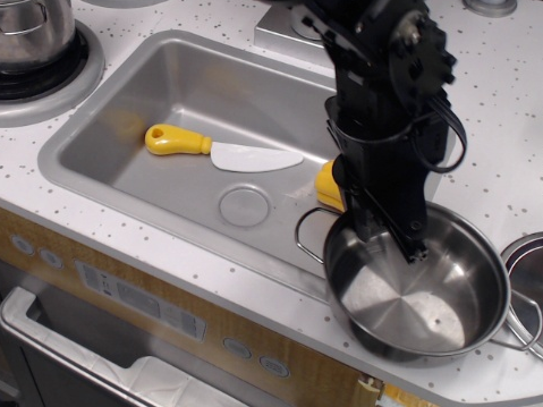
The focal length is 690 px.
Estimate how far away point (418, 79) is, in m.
0.301
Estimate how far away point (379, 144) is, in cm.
32.6
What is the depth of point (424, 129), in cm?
33.8
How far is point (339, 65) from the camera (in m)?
0.312
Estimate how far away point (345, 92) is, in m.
0.323
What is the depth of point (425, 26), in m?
0.276
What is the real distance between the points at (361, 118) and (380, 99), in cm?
2.4
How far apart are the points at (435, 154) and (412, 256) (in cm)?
5.4
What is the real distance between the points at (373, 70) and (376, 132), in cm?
3.4
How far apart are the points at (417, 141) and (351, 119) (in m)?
0.038
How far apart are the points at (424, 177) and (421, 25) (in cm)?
10.9
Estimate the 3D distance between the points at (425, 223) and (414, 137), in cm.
4.3
